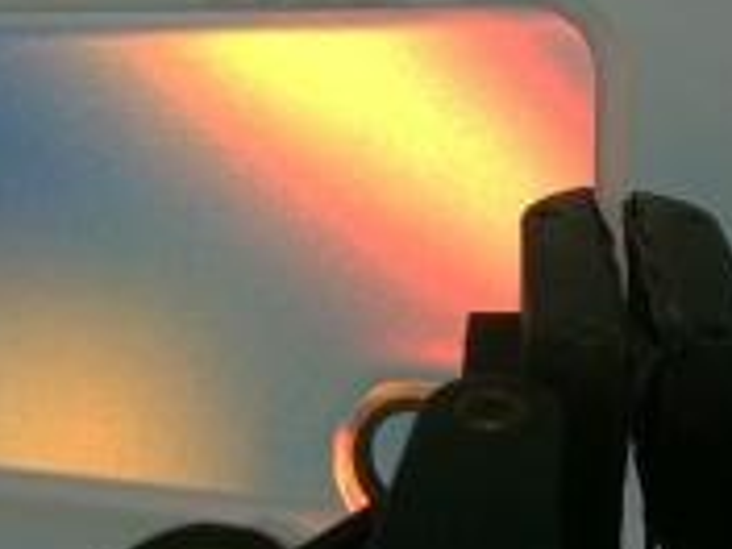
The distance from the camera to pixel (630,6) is 17.5 centimeters.
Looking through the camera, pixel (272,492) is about 11.3 centimeters away.
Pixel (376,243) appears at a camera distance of 10.5 centimeters.
